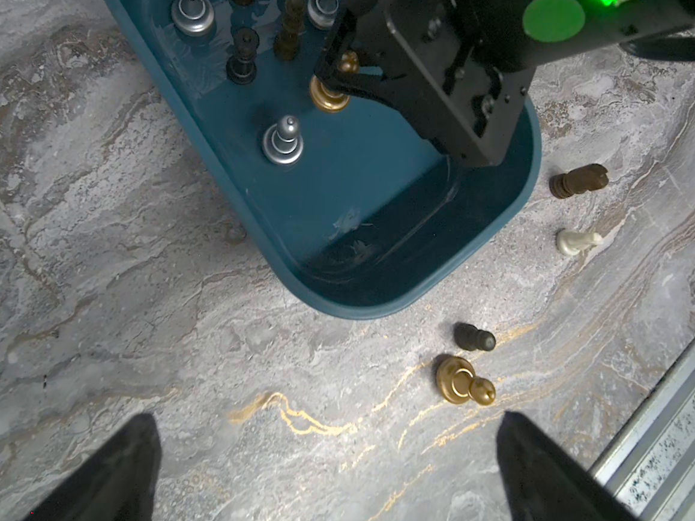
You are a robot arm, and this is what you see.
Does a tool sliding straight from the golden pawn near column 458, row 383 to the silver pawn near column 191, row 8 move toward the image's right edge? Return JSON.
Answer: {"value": "no"}
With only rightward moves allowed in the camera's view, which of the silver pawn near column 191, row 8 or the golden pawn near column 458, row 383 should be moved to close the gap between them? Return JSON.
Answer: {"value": "the silver pawn"}
